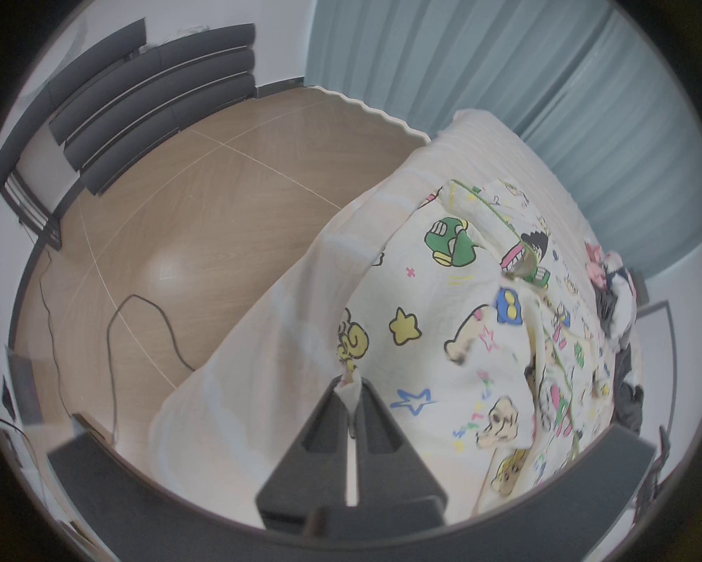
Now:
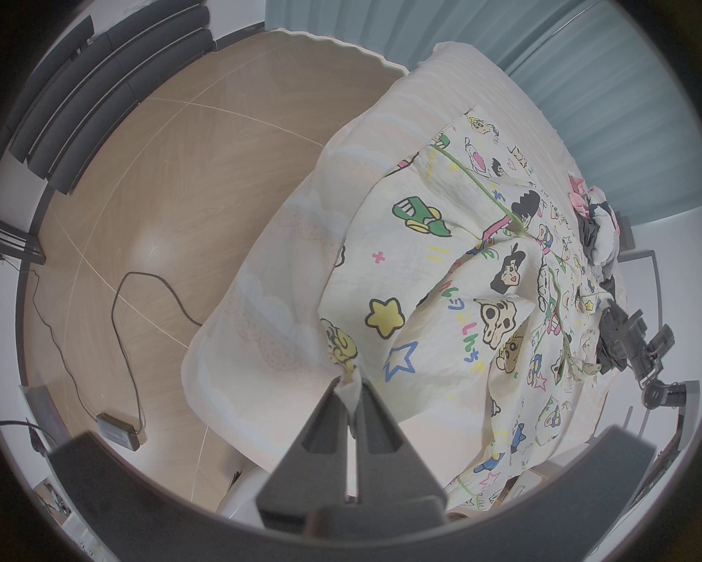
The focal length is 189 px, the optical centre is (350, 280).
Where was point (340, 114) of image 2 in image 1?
[361, 178]
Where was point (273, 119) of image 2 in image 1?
[297, 176]
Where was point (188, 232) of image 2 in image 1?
[196, 273]
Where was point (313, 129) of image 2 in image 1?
[333, 191]
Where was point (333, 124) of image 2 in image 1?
[353, 187]
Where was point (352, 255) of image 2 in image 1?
moved
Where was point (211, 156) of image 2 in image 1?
[232, 202]
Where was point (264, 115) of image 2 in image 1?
[289, 171]
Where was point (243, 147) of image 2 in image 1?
[264, 199]
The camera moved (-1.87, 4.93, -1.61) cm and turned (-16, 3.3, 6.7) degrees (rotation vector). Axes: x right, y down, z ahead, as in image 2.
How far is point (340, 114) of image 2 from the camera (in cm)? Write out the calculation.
Same point in image 1: (361, 178)
Lens distortion: too large to triangulate
Estimated depth ≈ 64.9 cm
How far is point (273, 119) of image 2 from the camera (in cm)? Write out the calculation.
Same point in image 1: (297, 176)
Lens distortion: too large to triangulate
Estimated depth ≈ 57.1 cm
